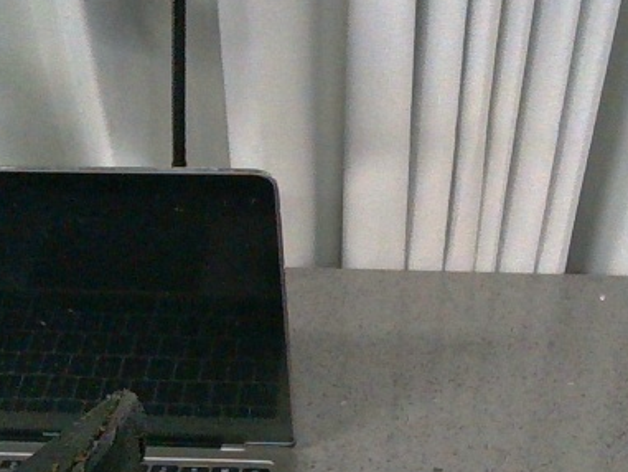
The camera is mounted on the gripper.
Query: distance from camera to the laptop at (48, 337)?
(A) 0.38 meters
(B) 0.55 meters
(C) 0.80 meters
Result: A
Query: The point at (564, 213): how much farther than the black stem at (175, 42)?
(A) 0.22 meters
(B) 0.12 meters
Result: B
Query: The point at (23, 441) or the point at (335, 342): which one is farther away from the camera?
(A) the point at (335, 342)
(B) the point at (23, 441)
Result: A
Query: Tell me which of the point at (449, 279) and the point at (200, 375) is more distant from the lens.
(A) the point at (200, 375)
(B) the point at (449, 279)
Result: B
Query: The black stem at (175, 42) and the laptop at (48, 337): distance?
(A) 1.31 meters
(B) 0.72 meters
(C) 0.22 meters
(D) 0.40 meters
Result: C
